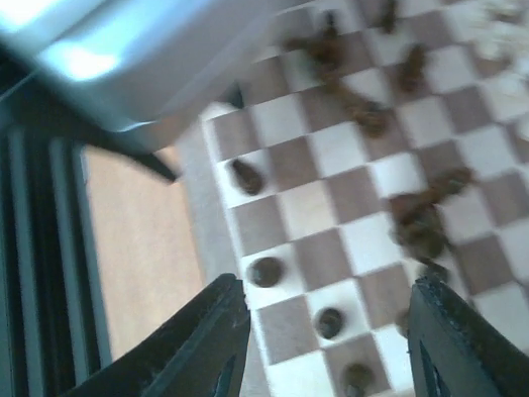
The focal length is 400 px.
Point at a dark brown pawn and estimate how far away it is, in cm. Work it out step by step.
Pixel: (330, 318)
Opposite edges: (330, 308), (330, 338)
Size in the image = 338 - 308 = 30 px
Actual size ≈ 1.5 cm
Distance from the camera = focal length * actual size / size in the image = 400 * 1.5 / 30 = 20.0 cm
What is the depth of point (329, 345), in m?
0.219
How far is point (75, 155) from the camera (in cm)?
30.0
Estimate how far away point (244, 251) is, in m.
0.236
